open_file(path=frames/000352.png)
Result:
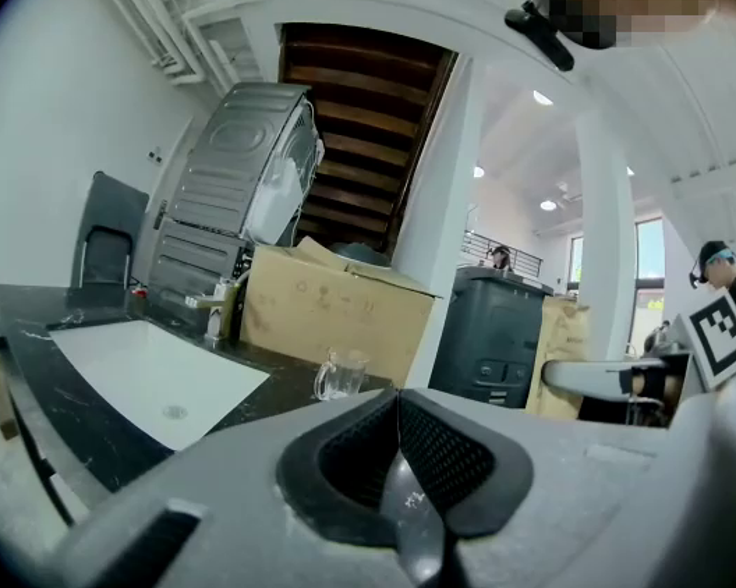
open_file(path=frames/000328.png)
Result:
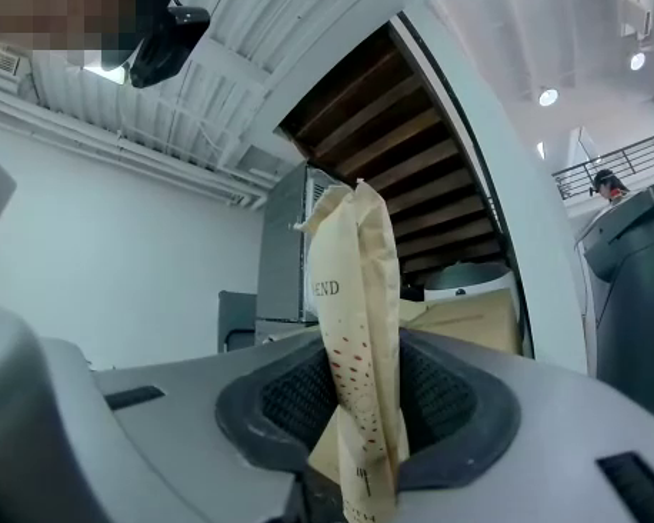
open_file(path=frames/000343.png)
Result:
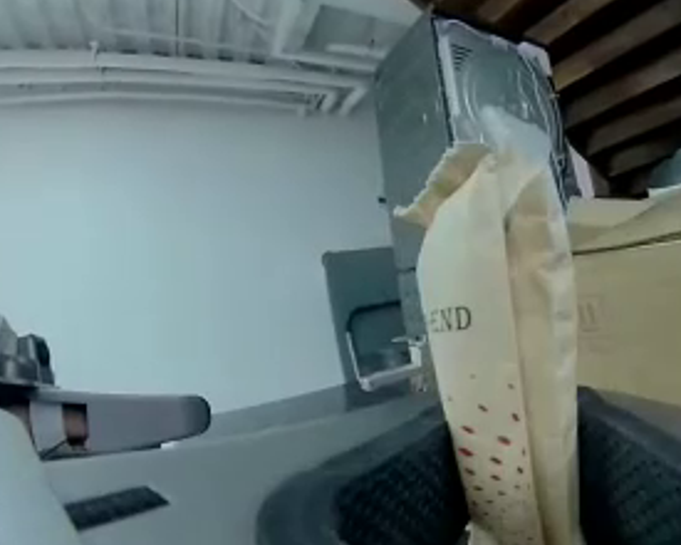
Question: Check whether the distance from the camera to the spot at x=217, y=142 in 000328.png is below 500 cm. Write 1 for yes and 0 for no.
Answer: 1

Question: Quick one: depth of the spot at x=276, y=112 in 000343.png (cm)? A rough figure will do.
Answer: 288

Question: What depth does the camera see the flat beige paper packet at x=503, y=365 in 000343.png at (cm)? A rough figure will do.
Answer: 7

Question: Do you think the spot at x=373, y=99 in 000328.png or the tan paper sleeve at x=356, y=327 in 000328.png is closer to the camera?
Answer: tan paper sleeve at x=356, y=327 in 000328.png

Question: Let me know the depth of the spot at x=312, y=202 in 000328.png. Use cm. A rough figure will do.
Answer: 109

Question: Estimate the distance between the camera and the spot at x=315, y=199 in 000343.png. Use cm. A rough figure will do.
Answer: 292

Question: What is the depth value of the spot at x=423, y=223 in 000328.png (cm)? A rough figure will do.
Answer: 195

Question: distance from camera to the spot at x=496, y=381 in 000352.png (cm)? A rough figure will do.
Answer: 87

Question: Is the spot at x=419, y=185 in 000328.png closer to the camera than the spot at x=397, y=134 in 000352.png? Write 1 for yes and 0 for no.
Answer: 0

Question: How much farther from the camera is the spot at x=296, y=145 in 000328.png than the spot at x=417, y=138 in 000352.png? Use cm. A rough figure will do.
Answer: 40

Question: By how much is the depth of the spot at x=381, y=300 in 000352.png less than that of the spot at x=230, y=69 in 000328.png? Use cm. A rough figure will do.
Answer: 62

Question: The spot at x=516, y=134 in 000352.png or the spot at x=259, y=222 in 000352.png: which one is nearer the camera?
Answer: spot at x=259, y=222 in 000352.png

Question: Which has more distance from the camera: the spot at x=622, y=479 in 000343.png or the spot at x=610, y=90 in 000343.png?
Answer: spot at x=610, y=90 in 000343.png

